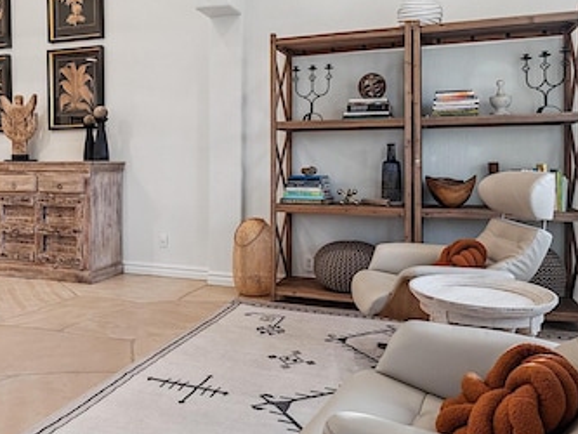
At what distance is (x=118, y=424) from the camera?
6.91 feet

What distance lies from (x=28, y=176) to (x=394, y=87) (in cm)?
315

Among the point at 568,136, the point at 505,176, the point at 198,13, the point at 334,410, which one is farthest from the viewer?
the point at 198,13

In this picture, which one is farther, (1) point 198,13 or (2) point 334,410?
(1) point 198,13

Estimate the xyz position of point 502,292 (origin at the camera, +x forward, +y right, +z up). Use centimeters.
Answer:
(249, 89, -32)

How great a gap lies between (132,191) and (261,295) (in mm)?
1627

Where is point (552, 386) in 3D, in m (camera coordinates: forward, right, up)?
(1.18, 0.51, -0.33)

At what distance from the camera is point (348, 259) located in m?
4.01

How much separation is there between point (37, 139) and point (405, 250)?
12.2 ft

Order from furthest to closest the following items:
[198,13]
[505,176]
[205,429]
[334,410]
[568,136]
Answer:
[198,13] → [568,136] → [505,176] → [205,429] → [334,410]

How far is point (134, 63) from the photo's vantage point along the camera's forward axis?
4.91 m

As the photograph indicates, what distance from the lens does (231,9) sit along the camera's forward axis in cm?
441

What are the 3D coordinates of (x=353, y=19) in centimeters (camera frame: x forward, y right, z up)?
(443, 48, 153)

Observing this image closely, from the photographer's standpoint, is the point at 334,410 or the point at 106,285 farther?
the point at 106,285

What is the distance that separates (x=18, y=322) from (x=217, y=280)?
1697 millimetres

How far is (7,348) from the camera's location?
2.97 meters

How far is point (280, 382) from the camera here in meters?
2.59

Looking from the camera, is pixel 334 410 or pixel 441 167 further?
pixel 441 167

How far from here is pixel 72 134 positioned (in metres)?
5.12

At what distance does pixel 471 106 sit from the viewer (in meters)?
3.85

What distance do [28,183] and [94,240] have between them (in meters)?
0.79

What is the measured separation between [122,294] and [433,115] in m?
2.63

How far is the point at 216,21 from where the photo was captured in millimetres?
4583
